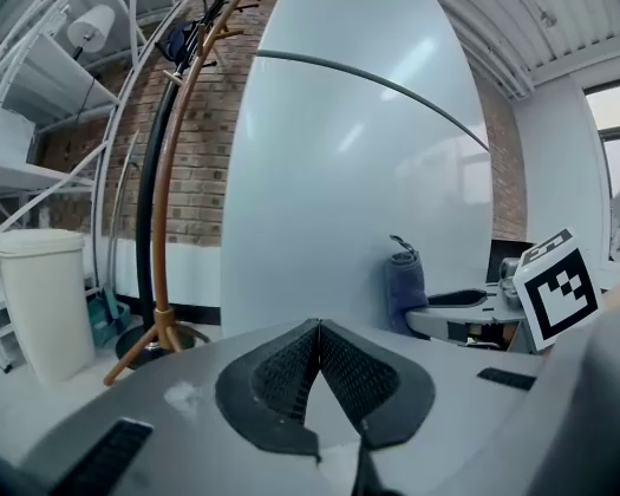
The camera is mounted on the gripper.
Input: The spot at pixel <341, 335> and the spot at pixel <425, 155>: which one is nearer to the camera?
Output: spot at pixel <341, 335>
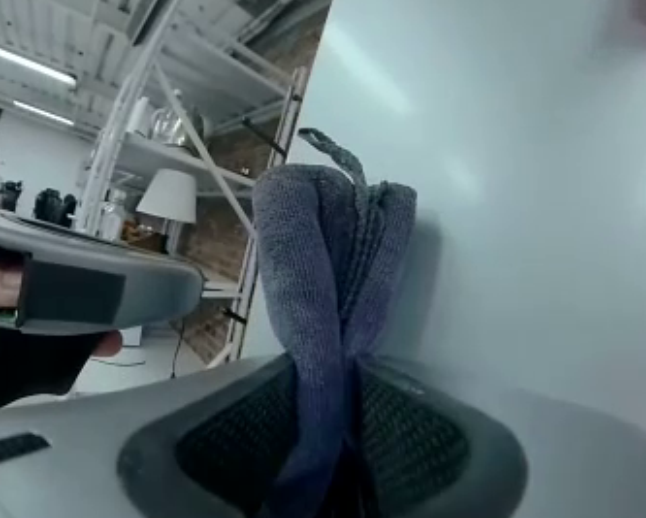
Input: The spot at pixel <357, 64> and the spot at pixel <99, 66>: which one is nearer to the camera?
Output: spot at pixel <357, 64>
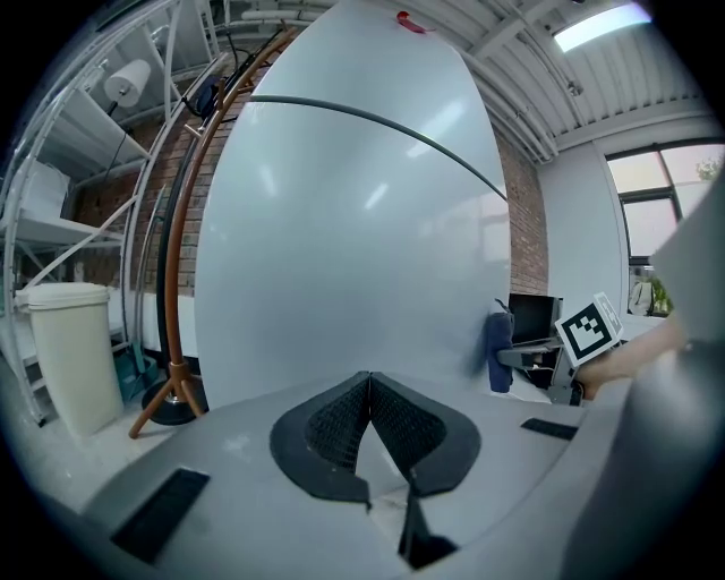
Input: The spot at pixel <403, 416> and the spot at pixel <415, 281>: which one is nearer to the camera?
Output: spot at pixel <403, 416>
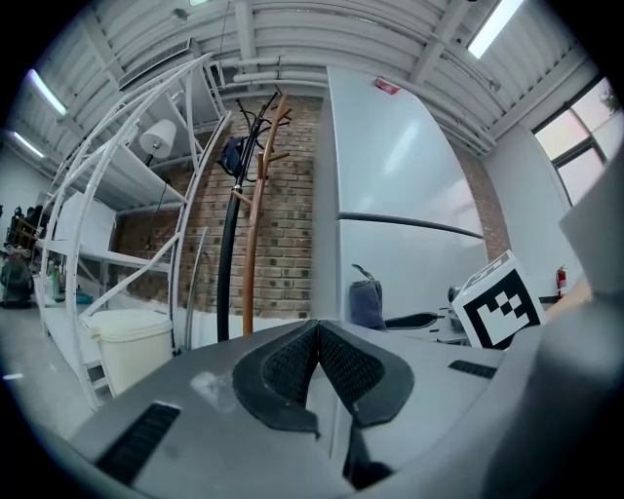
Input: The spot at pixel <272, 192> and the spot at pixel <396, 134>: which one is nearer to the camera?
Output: spot at pixel <396, 134>
